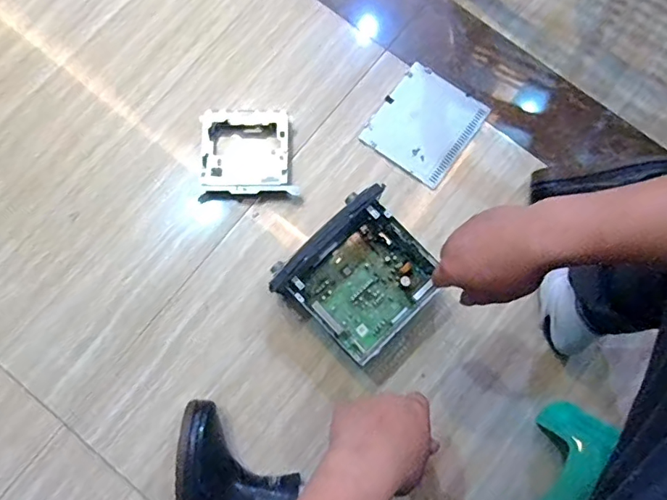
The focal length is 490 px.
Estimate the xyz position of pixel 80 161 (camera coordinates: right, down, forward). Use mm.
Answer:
(-425, -148, 830)

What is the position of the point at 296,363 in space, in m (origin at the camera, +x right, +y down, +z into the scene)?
(-0.057, 0.177, 0.770)

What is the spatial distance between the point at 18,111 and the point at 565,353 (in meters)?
0.971

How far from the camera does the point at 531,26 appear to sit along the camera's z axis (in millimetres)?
879

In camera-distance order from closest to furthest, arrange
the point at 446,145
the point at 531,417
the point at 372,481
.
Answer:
the point at 372,481, the point at 531,417, the point at 446,145

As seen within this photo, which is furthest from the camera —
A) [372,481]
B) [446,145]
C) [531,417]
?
[446,145]

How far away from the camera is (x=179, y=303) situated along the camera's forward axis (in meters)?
0.796

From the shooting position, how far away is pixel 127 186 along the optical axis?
2.721 ft

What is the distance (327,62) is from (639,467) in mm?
723

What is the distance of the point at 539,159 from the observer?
82.8 cm

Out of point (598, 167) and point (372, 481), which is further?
point (598, 167)

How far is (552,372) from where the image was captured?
0.771 meters

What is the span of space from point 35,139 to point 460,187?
0.713 meters

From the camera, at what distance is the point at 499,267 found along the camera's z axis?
388 mm

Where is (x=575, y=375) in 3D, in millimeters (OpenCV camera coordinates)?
(377, 195, 768)

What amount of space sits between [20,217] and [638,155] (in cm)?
103.5

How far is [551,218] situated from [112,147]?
72.4cm

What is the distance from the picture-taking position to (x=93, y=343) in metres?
0.786

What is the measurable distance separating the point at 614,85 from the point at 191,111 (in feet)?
2.401

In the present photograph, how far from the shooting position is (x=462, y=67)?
85.7 centimetres

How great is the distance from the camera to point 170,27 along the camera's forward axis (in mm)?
895

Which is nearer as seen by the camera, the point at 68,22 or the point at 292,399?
the point at 292,399

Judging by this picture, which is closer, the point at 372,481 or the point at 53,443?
the point at 372,481
